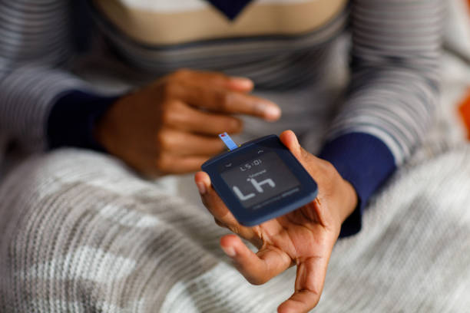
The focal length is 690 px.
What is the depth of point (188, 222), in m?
0.549
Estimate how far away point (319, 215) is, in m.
0.461
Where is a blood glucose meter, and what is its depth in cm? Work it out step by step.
Location: (259, 180)
Opposite edges: (203, 165), (316, 194)
Size in the image = √((316 - 203)² + (194 - 165)²) = 117 px
Real size ≈ 7.8 cm
Depth = focal length × real size / size in the image = 690 × 7.8 / 117 = 46.0 cm
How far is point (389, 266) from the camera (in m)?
0.553
